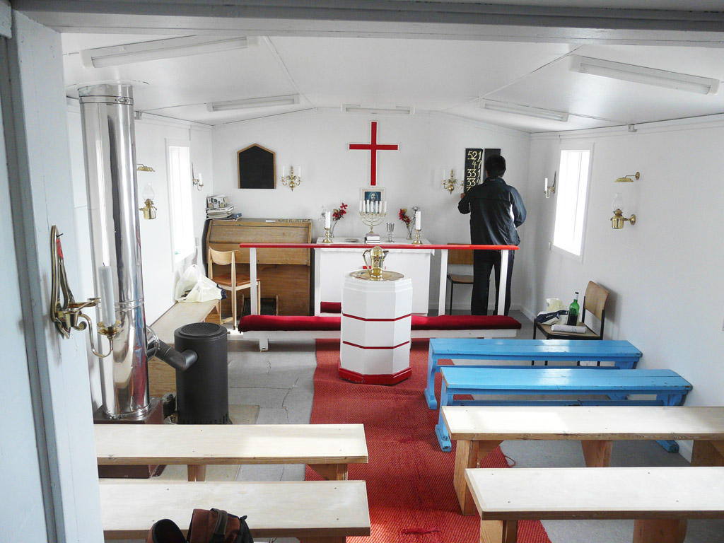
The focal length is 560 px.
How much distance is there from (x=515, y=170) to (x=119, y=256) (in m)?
5.53

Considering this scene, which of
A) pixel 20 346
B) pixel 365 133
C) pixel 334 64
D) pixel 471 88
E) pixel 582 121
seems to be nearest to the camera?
pixel 20 346

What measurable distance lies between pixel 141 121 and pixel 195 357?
225 cm

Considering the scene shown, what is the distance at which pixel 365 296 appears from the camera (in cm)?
454

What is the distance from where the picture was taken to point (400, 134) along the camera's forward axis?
7266mm

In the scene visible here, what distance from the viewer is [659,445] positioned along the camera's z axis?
3.85m

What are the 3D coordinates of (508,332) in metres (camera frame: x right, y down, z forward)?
(1.44, 0.60, 5.57)

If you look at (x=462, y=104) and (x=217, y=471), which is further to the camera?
(x=462, y=104)

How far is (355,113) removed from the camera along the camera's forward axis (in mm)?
7008

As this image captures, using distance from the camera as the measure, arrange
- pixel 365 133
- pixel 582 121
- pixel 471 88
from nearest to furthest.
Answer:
pixel 471 88 < pixel 582 121 < pixel 365 133

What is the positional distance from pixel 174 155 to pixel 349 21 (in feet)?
16.9

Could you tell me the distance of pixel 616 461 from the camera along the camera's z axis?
3.64m

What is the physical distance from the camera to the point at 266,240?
22.9 feet

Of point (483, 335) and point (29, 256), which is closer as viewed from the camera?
point (29, 256)

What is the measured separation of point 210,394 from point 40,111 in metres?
2.77

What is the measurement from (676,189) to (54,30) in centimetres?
396

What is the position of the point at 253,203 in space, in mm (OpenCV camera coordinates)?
(-1430, -890, 7418)

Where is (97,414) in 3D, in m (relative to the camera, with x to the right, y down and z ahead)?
(-1.61, 0.87, 3.43)

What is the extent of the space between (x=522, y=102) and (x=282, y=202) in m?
3.68

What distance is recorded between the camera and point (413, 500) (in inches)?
124

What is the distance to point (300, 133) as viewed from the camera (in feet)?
23.8

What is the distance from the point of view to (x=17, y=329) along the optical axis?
1250 mm

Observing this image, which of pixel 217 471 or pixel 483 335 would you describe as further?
pixel 483 335
